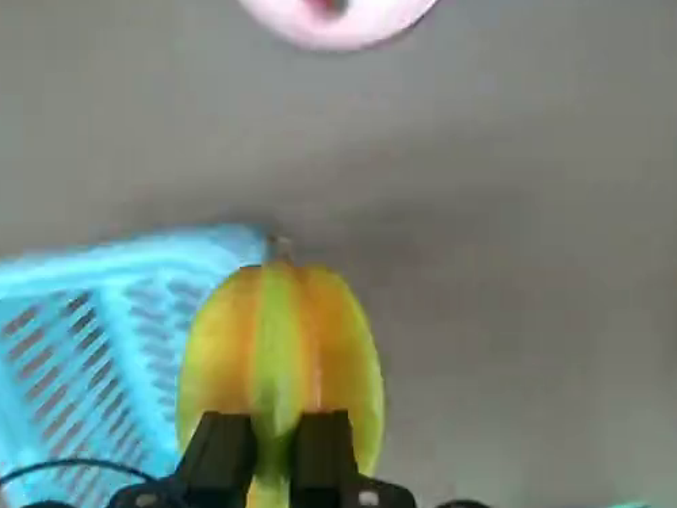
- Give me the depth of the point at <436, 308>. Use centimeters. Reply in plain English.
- In camera coordinates, the point at <436, 308> has a depth of 53 cm.
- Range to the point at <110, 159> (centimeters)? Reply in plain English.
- The point at <110, 159> lies at roughly 47 cm from the camera.
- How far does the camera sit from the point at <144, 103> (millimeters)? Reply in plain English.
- The estimated depth of the point at <144, 103> from the camera is 459 mm.
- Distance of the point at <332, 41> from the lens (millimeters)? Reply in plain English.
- The point at <332, 41> sits 429 mm from the camera.
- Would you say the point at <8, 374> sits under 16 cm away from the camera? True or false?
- false
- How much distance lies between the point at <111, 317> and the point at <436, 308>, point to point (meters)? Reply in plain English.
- Measured in 3D, the distance from the point at <111, 317> to the point at <436, 308> is 0.33 m.
